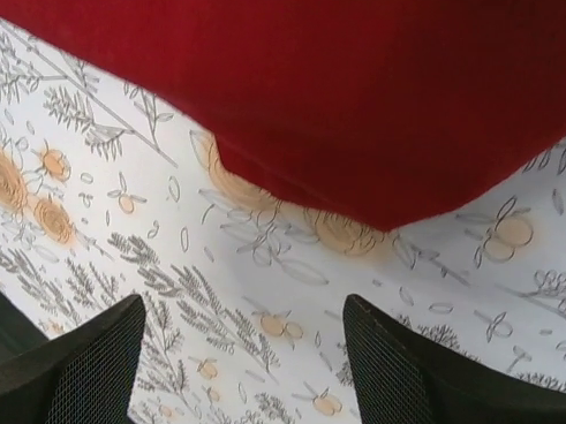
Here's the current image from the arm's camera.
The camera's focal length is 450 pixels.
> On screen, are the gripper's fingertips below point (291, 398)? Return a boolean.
False.
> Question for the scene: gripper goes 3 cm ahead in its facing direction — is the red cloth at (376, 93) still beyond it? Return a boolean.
False
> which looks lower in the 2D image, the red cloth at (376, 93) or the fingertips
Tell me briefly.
The fingertips are lower in the 2D image.
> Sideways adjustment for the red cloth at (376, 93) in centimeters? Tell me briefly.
Looks like 3.3 cm to the right.
